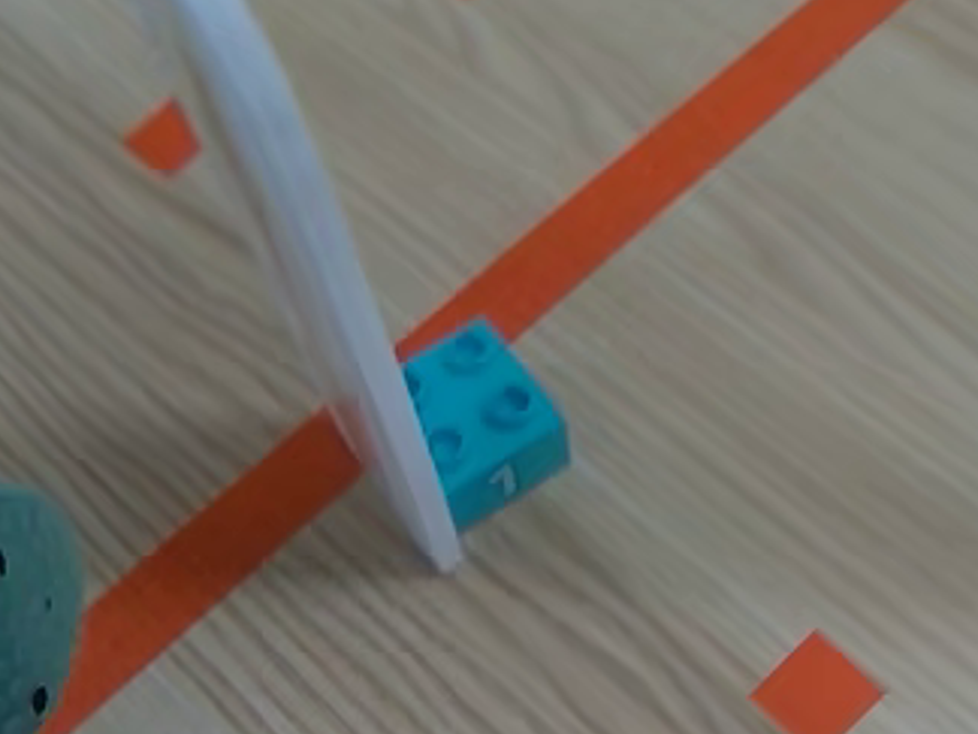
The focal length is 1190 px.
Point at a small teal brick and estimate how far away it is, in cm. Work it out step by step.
Pixel: (484, 424)
Endpoints: (434, 346), (522, 493)
Apparent size = sqrt((522 - 434)^2 + (493 - 346)^2) = 171 px
Physical size ≈ 3.7 cm
Depth = focal length * physical size / apparent size = 1190 * 3.7 / 171 = 25.7 cm
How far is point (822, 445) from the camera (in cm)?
26.0
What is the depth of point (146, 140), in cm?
30.4
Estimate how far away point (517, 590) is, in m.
0.248
